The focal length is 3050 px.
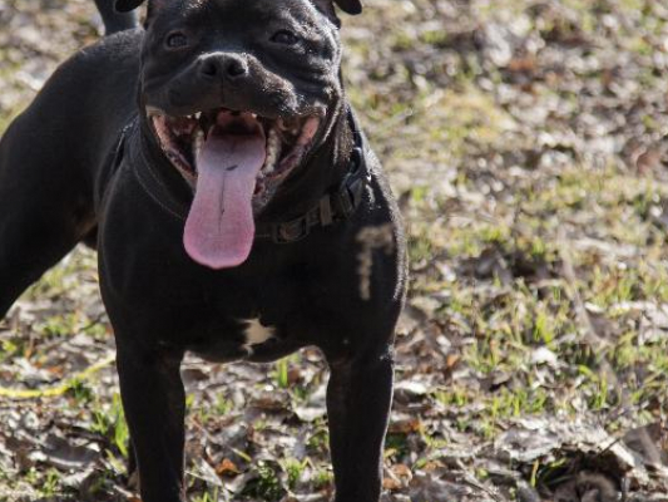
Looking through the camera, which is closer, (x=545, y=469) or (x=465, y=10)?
(x=545, y=469)

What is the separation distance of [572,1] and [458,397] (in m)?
9.99

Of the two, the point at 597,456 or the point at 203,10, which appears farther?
the point at 597,456

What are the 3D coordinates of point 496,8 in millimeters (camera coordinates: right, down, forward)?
(1105, -1646, 20701)

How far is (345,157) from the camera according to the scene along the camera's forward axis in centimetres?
839

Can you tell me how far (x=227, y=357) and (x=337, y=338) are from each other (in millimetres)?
410

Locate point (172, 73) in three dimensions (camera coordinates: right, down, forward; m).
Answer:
(-0.43, -0.47, 8.11)

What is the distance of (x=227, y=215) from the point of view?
775cm

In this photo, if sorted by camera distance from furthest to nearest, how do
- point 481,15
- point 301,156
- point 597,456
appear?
point 481,15 > point 597,456 > point 301,156

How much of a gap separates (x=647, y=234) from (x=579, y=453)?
155 inches

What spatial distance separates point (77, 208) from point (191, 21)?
2163 mm

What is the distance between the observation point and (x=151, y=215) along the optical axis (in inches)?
329

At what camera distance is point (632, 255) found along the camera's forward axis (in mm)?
13648

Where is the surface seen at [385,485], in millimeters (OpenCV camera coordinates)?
(171, 778, 10144)

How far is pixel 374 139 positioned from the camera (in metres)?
16.5

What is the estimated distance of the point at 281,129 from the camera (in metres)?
7.97

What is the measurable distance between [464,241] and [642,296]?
127 cm

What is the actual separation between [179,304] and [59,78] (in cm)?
229

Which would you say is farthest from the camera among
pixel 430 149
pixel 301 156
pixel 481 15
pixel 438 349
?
pixel 481 15

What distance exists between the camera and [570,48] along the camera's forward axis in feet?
64.2

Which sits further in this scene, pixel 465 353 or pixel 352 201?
pixel 465 353

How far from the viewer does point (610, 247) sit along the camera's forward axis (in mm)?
13787

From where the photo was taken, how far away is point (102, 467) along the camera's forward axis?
418 inches
